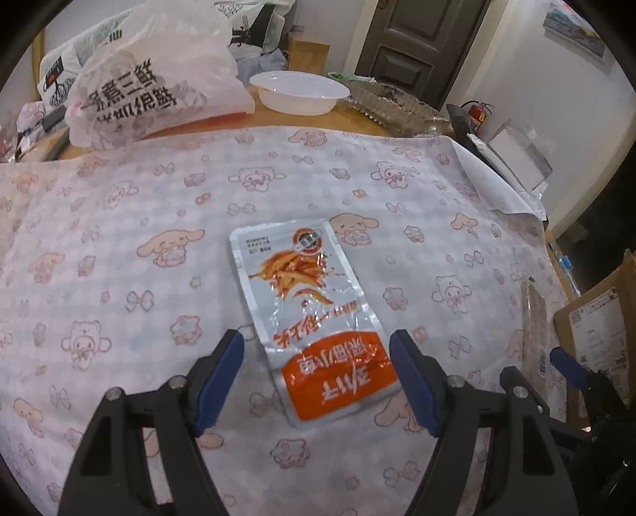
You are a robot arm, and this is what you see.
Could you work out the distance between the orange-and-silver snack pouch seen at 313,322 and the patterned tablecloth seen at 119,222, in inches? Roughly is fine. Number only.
7

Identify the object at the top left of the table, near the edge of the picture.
It is a white plastic bag with dark printed characters on it.

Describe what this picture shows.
A gripper with blue-padded fingers is poised over a snack pouch lying on a table covered with a cartoon-print cloth, with a plastic bag, a white bowl and other items behind it.

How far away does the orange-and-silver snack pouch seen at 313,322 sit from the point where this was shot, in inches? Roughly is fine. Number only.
5

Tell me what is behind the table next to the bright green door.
The door is dark brown, not green; a white wall is beside it.

